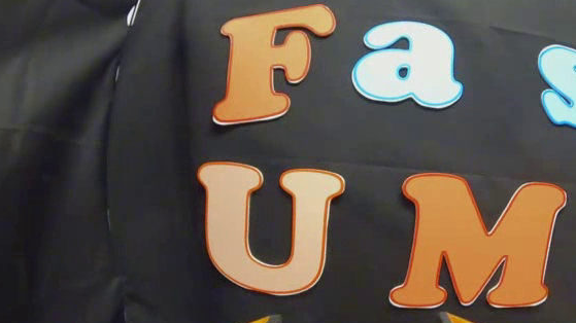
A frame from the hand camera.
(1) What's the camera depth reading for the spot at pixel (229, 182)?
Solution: roughly 68.8 cm
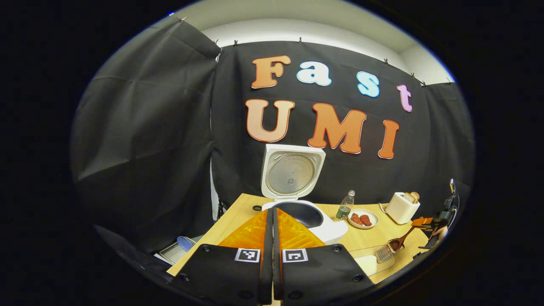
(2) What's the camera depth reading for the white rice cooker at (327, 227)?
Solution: roughly 30.3 cm
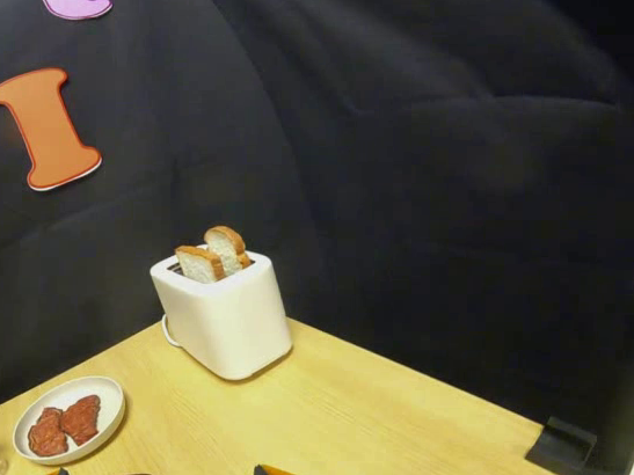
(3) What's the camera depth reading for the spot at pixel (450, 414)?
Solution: roughly 34.7 cm
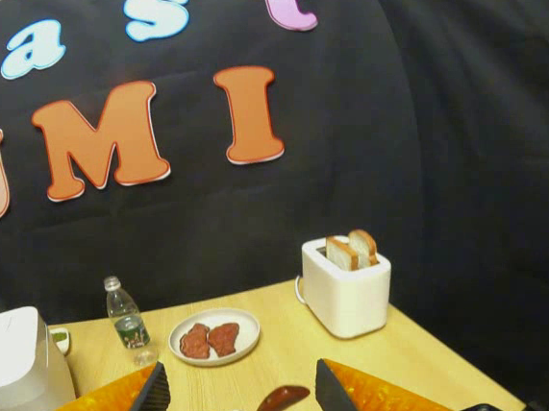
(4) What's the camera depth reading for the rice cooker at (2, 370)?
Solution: roughly 23.2 cm
